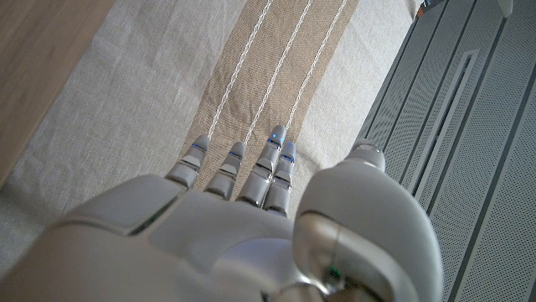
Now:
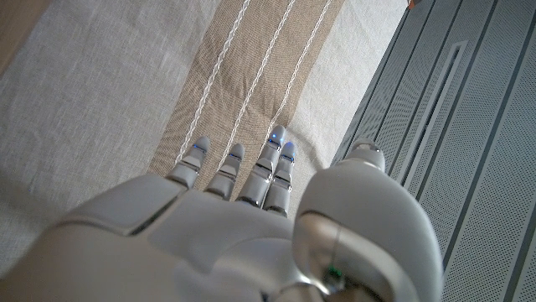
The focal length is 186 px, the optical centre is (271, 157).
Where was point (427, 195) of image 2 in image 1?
[439, 209]
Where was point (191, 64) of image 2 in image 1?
[201, 95]
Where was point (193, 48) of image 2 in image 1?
[204, 81]
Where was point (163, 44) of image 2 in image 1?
[177, 80]
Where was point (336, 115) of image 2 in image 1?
[341, 133]
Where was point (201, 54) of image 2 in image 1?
[210, 87]
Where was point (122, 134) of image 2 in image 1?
[140, 163]
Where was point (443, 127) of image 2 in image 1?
[454, 139]
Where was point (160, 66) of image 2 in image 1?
[174, 100]
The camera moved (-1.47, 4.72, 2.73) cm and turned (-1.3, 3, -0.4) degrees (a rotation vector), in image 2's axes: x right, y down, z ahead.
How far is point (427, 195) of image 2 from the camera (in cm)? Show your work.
Same point in image 1: (439, 209)
Lens distortion: small
Without the rotation = (439, 209) rotated by (1.3, -3, 0.4) degrees = (421, 203)
Shift in y = 203 - 195 = 8 px, too small to triangulate
Estimated depth: about 103.1 cm
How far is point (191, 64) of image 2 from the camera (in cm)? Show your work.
Same point in image 1: (201, 95)
Lens distortion: small, but non-square pixels can throw off triangulation
Estimated depth: about 46.1 cm
